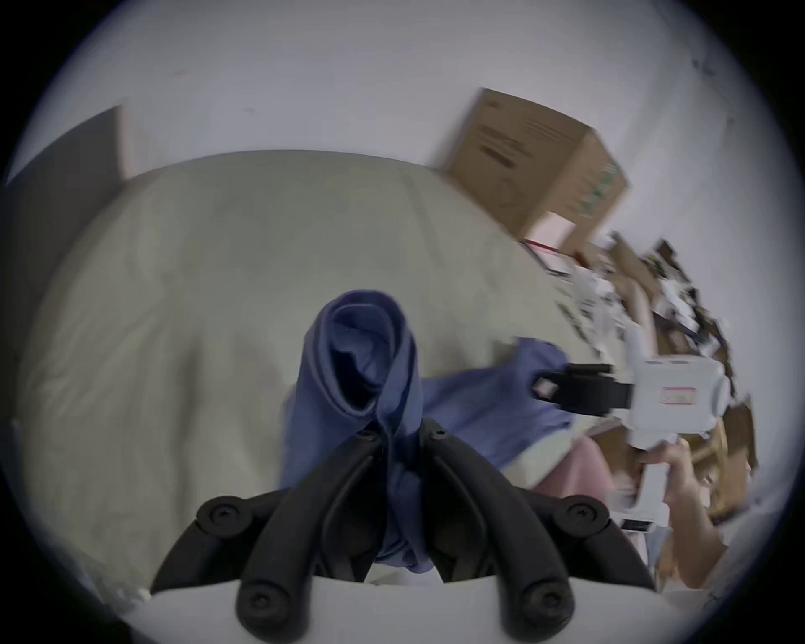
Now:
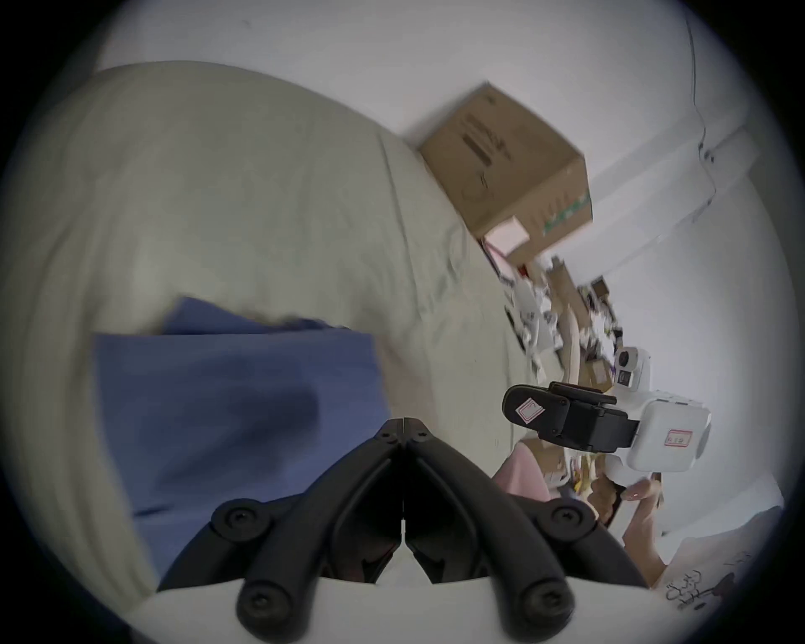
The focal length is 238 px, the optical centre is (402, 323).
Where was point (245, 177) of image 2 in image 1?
[292, 251]
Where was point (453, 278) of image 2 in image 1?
[494, 289]
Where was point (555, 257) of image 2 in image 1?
[613, 232]
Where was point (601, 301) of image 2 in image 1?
[668, 264]
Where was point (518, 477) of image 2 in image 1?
[577, 474]
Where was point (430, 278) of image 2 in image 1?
[468, 295]
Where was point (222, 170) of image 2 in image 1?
[272, 250]
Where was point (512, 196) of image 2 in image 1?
[540, 190]
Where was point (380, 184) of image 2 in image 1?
[409, 220]
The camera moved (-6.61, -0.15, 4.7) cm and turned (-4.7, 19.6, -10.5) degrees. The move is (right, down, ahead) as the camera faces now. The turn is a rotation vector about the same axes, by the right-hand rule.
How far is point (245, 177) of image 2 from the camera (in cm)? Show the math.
Match in image 1: (292, 251)
Lens distortion: too large to triangulate
Depth by eye ≈ 22.7 cm
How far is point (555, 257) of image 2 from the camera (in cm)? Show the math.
Match in image 1: (613, 232)
Lens distortion: too large to triangulate
Depth by eye ≈ 223.5 cm
